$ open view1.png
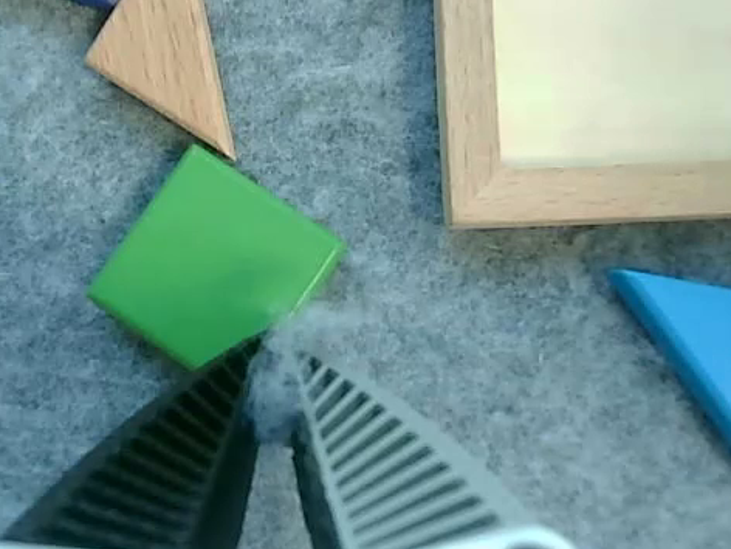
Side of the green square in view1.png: left.
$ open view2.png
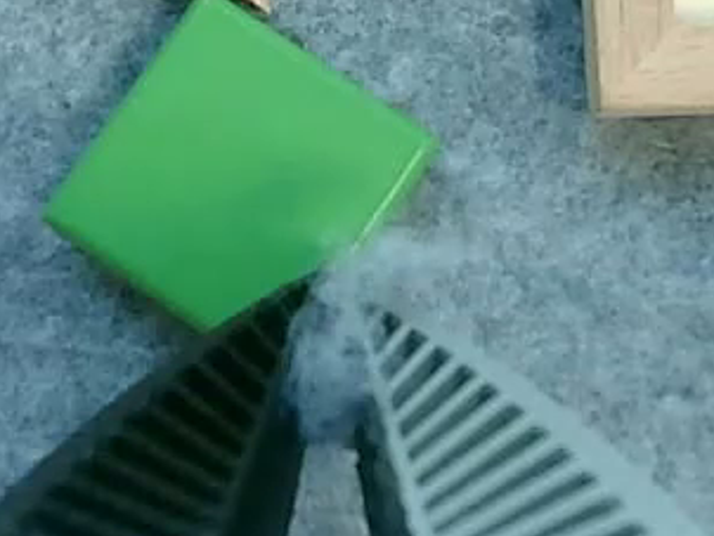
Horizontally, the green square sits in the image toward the left.
